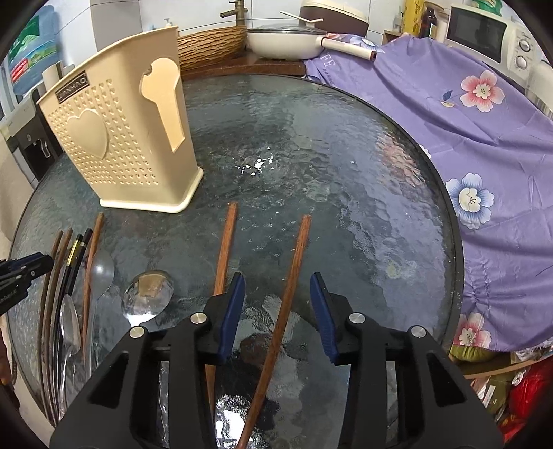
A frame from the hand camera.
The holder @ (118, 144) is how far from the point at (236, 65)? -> Around 62.6 centimeters.
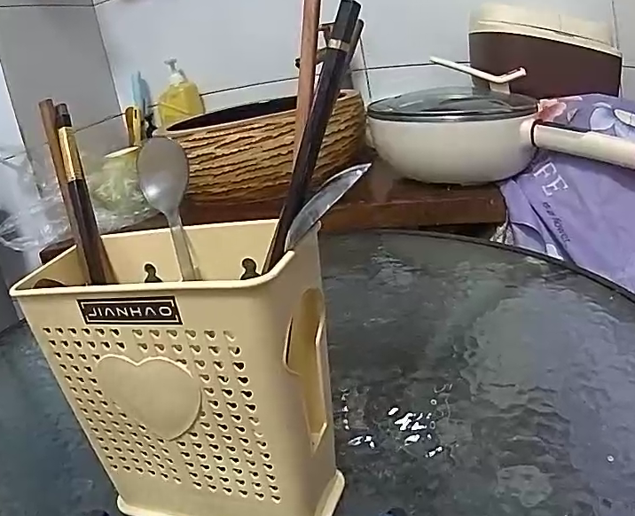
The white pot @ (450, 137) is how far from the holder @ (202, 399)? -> Around 64.9 centimeters.
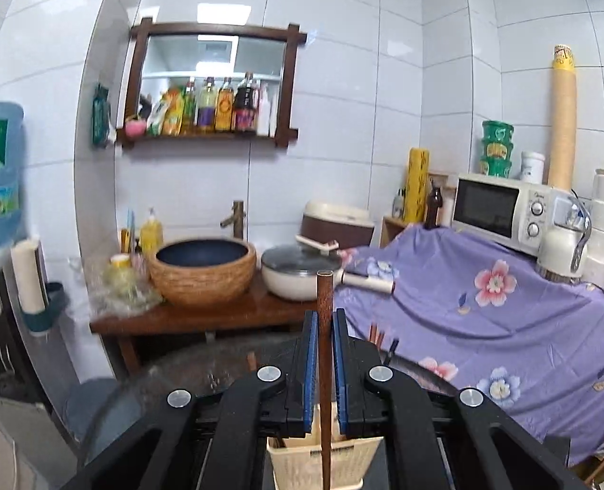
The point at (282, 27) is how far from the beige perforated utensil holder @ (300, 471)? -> Around 149.3 centimeters.
